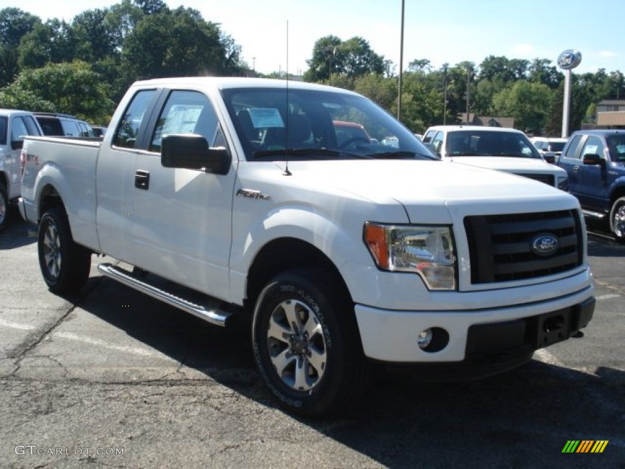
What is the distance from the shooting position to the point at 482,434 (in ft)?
12.0

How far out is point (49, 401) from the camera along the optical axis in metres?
4.03

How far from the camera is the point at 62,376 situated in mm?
4445

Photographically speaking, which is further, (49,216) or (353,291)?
(49,216)

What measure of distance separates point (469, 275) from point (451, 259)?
0.40 feet

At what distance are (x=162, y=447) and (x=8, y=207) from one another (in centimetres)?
893

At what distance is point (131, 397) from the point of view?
4.11m

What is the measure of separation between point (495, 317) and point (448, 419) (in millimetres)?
852

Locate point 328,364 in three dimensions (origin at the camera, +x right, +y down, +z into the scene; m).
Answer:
(0.09, 0.70, 3.55)

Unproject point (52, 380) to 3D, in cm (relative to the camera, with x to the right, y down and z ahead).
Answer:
(-172, 97, 437)

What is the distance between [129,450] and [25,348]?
2036 mm

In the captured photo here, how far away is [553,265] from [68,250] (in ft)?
14.8

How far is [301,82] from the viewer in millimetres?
5406

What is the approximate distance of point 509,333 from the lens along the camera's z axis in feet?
11.0

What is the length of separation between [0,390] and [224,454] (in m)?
1.73

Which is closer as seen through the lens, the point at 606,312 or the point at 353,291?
the point at 353,291

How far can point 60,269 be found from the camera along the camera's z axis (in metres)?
6.41

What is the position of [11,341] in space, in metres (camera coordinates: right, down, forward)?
(-2.36, 0.84, 5.16)

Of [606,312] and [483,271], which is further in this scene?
[606,312]

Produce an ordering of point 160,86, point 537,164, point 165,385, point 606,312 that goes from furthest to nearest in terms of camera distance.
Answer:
point 537,164 > point 606,312 > point 160,86 > point 165,385

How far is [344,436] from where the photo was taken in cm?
361

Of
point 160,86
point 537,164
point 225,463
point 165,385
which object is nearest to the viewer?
point 225,463

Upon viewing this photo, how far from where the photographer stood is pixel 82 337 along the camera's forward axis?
5.32 m
